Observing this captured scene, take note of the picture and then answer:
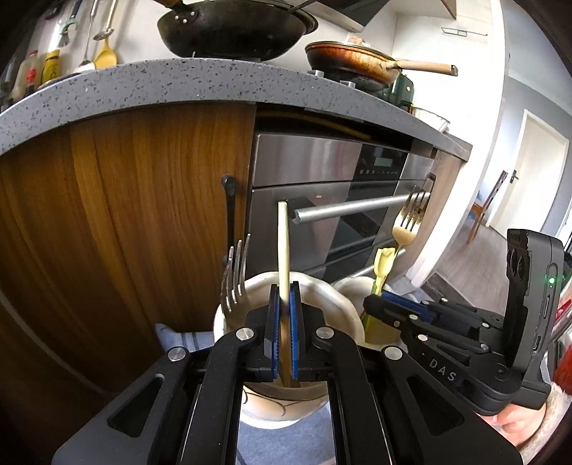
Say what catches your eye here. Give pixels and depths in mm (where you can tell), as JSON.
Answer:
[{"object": "gold fork", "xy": [409, 222], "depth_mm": 195}, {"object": "silver fork", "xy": [234, 275]}, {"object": "pale wooden stick", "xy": [284, 246], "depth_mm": 132}]

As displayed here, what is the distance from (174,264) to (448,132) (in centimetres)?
119.0

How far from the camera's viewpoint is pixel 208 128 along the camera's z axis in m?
0.21

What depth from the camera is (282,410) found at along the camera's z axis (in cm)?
10.5

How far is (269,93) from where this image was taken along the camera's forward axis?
0.19m

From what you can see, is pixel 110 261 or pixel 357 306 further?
pixel 110 261

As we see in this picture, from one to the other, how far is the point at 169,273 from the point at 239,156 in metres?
0.19

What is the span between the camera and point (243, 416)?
154 millimetres

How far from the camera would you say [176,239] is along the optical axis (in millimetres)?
265

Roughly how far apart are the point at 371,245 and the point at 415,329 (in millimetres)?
512

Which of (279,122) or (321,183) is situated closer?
(279,122)

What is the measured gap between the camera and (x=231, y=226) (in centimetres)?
28.0

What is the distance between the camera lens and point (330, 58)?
460 mm

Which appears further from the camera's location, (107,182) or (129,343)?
(129,343)

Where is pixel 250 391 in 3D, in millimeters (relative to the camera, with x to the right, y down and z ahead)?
(-19, 81, 93)

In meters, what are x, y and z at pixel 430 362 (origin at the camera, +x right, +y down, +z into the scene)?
(0.083, 0.072, 0.091)

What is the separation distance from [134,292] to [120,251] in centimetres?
7.8

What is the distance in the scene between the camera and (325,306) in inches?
5.17
